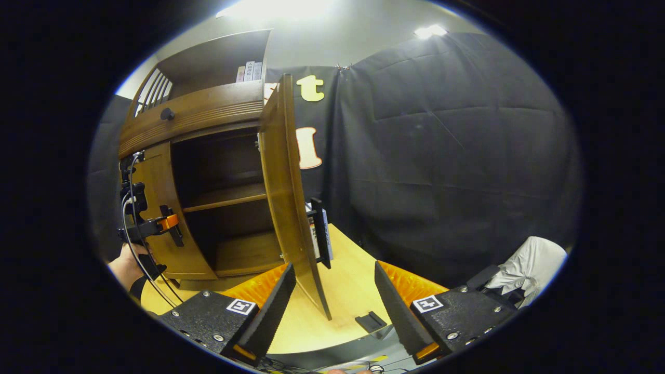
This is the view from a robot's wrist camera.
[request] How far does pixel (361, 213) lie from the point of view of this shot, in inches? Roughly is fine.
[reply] 41 in
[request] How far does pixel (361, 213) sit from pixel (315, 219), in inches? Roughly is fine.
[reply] 23 in
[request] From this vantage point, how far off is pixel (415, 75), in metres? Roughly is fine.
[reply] 0.58 m
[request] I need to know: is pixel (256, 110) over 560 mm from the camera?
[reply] no
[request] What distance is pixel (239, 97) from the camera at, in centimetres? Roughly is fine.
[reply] 33 cm
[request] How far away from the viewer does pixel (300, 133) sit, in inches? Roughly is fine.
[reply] 40 in
